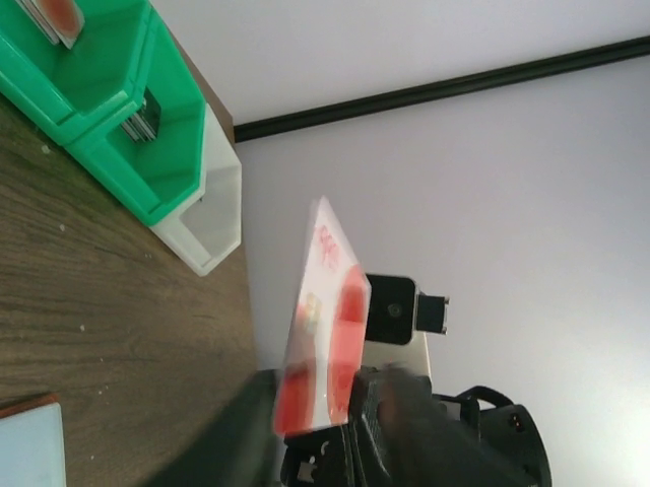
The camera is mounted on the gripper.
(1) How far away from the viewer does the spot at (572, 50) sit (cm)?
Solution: Around 82.0 cm
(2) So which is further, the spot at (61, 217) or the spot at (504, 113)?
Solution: The spot at (504, 113)
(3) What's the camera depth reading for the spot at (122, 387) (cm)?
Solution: Around 36.7 cm
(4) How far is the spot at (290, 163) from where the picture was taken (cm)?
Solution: Around 89.0 cm
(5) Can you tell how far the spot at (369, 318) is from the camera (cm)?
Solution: Around 24.2 cm
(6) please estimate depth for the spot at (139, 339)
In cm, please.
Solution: Around 40.6 cm
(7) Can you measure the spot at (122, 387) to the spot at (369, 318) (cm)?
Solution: Around 26.5 cm
